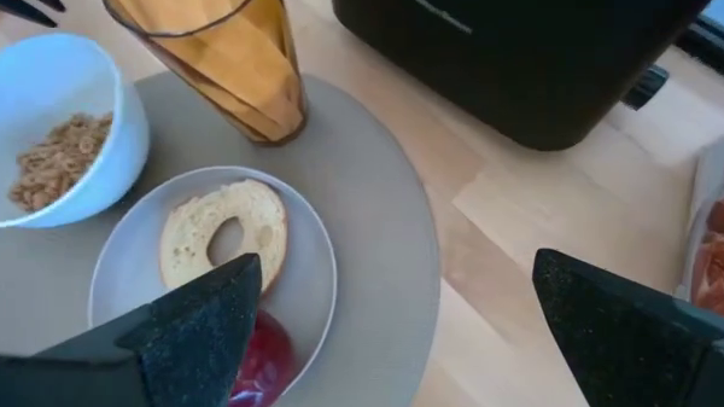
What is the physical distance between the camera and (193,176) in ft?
1.05

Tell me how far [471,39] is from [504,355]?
0.22 metres

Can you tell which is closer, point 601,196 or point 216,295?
point 216,295

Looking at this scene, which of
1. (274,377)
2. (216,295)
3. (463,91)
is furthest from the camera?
(463,91)

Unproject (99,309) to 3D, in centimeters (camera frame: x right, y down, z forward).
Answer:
(-20.3, 8.2, 30.1)

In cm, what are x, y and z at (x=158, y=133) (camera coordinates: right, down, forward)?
(-18.6, -6.4, 35.8)

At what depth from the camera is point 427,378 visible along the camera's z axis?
281mm

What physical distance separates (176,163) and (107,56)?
96mm

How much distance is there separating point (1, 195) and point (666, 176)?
0.52m

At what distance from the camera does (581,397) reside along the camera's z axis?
0.27 metres

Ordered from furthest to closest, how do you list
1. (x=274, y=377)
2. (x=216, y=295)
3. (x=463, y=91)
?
(x=463, y=91), (x=274, y=377), (x=216, y=295)

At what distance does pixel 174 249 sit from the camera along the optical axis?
0.991 feet

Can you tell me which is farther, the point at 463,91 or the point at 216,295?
the point at 463,91

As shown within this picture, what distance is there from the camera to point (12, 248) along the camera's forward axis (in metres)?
0.34

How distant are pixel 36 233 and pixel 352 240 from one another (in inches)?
10.94

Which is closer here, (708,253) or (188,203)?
(708,253)

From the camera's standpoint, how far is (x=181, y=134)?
35.5 centimetres

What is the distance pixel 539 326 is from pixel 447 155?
0.489 ft

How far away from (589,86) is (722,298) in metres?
0.14

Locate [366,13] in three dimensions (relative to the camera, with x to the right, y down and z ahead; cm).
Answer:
(0.3, -15.2, 31.6)

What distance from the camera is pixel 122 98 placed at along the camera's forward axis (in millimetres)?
272

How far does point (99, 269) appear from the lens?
303mm

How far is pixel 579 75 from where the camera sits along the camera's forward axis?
0.720 ft
